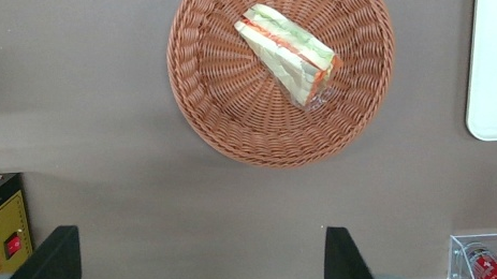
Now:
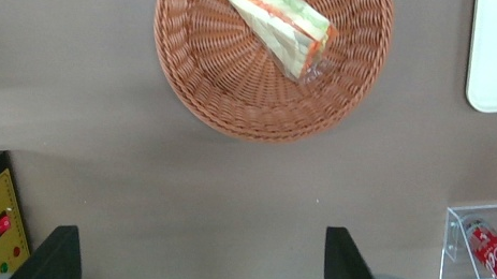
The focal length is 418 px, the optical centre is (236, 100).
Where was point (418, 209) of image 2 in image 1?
[421, 237]
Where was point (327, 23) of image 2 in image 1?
[332, 53]
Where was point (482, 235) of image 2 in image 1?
[486, 263]
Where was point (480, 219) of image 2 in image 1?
[483, 247]
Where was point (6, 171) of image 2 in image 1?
[19, 192]
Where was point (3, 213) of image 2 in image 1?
[14, 234]
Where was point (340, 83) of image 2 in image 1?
[344, 110]
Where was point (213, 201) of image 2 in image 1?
[219, 225]
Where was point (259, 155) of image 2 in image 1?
[265, 180]
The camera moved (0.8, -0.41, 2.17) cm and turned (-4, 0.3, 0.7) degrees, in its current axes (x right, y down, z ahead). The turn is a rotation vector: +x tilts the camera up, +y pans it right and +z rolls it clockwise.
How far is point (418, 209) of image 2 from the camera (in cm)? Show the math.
Same point in image 1: (421, 237)
Lens distortion: small
With the camera's turn undone = (421, 237) rotated by (4, -0.3, -0.7) degrees = (416, 203)
Shift in y = 203 - 209 = -6 px, too small to triangulate
Depth ≈ 64.2 cm
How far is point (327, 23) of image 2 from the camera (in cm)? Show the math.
Same point in image 1: (332, 53)
Lens distortion: small
With the camera's turn undone = (332, 53) rotated by (4, -0.3, -0.7) degrees = (330, 22)
Shift in x = 330 - 327 = 3 px, too small to triangulate
Depth ≈ 44.8 cm
